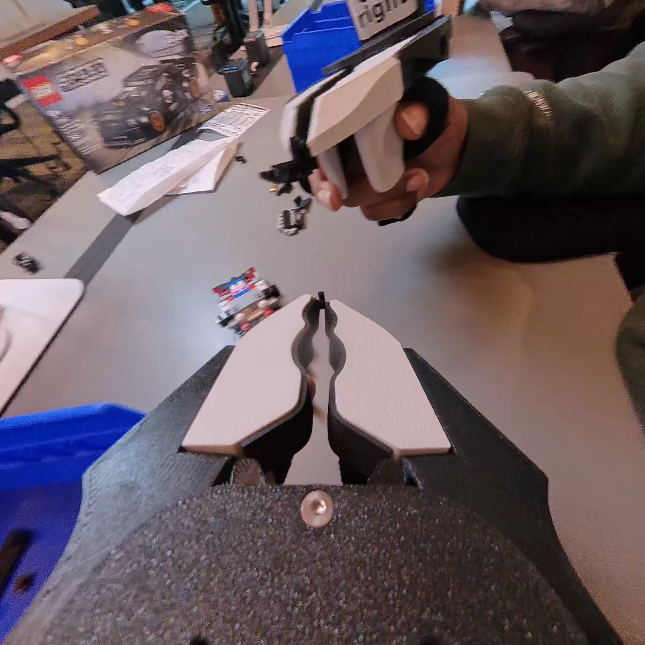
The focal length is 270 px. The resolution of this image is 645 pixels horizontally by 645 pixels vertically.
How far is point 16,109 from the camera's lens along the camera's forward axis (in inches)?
114.35

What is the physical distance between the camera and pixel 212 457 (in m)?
0.061

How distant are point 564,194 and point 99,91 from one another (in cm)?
64.0

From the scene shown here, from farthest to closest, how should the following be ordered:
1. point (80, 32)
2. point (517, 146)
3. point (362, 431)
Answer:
point (80, 32)
point (517, 146)
point (362, 431)

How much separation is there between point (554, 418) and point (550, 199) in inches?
8.19

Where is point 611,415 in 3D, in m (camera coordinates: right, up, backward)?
(0.198, -0.064, -0.185)

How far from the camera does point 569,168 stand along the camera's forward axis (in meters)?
0.228

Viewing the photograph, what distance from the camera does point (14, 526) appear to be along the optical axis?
0.202 meters

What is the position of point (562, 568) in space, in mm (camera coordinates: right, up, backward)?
(41, -42, -46)

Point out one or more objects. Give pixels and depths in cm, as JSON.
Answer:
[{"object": "cardboard box", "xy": [104, 90], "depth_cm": 42.2}, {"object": "partly built brick model", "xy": [246, 303], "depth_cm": 25.4}]

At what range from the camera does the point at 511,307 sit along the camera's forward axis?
0.237 meters

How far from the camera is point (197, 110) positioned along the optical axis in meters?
0.519

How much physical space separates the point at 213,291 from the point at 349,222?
17.7 cm

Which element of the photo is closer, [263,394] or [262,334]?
[263,394]

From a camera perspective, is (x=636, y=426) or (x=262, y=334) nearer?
(x=262, y=334)

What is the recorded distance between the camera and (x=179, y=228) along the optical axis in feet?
1.213

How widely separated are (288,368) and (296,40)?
0.716 metres

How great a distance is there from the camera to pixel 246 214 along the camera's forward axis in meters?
0.365
